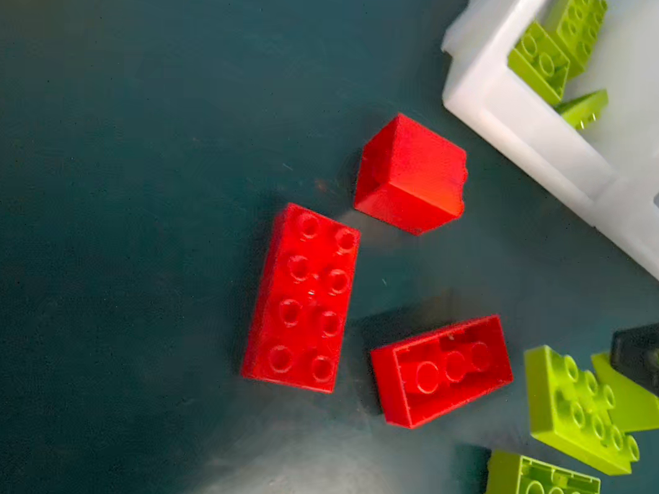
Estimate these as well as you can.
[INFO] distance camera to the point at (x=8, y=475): 129 mm
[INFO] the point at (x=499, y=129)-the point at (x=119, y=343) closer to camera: the point at (x=119, y=343)
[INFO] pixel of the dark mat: (x=44, y=267)
